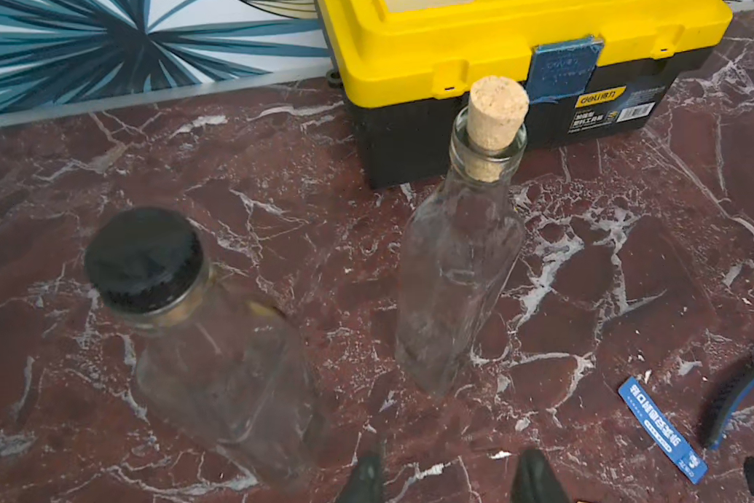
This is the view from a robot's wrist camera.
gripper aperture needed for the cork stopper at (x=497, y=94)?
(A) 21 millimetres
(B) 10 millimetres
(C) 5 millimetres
(A) 21 millimetres
